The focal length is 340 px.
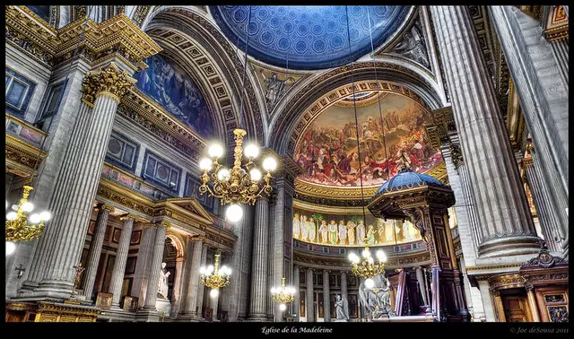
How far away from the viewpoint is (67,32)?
27.0ft

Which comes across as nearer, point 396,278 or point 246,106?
point 396,278

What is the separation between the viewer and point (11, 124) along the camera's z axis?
23.4 ft

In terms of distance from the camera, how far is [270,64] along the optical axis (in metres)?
15.4

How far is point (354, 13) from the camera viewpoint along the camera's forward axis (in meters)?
15.1

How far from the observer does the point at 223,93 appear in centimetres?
1499

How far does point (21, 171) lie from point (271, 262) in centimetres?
894

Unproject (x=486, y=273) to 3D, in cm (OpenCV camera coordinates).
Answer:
(231, 121, 396)

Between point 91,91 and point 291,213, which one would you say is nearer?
point 91,91

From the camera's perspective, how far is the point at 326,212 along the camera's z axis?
20.8m

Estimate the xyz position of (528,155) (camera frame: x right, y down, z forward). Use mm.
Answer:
(6528, -375, 9250)

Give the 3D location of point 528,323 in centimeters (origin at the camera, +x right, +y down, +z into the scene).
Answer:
(153, 97, 216)

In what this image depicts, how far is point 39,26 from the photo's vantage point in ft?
26.5

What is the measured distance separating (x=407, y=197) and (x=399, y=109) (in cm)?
1169

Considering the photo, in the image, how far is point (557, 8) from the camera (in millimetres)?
4383

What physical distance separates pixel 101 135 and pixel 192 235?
561 cm

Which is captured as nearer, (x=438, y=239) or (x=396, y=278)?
(x=438, y=239)

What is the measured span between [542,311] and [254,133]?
12.8 metres

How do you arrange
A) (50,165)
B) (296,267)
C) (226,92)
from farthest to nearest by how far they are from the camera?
(296,267), (226,92), (50,165)

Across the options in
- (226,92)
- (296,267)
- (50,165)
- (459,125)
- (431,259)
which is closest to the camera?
(459,125)

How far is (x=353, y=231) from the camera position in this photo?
20594 mm

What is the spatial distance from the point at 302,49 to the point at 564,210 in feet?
41.4

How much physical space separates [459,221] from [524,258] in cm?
786
